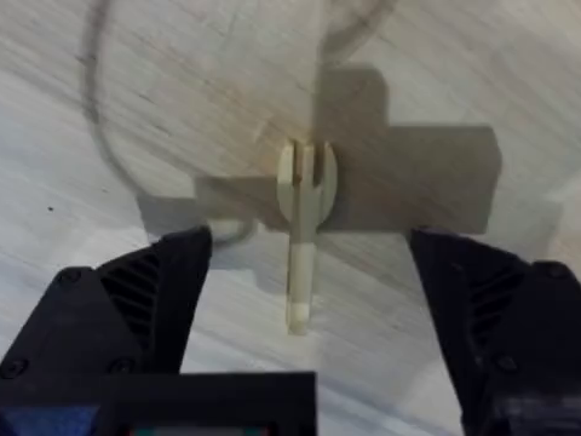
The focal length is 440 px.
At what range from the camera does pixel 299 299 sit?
8.87 inches

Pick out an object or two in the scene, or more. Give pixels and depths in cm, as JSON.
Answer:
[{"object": "fork", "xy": [301, 230], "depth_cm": 19.7}]

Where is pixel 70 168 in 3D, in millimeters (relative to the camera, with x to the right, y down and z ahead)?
(-94, -21, 192)

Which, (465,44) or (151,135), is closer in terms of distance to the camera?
(465,44)

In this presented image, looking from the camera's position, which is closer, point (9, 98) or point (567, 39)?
point (567, 39)

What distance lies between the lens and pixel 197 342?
0.835 ft

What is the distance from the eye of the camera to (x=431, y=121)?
6.65 inches

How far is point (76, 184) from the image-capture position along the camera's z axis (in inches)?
7.75

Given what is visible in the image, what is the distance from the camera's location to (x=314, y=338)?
0.247 m

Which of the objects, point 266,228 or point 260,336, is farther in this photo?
point 260,336

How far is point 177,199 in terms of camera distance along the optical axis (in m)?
0.198

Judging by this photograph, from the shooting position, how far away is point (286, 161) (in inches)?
7.09

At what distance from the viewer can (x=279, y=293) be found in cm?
22.8

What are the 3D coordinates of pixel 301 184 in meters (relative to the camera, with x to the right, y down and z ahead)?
(0.005, -0.014, 0.184)

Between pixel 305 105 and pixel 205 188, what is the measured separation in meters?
0.058

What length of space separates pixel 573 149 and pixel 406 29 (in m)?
0.085

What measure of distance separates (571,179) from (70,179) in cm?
21.3
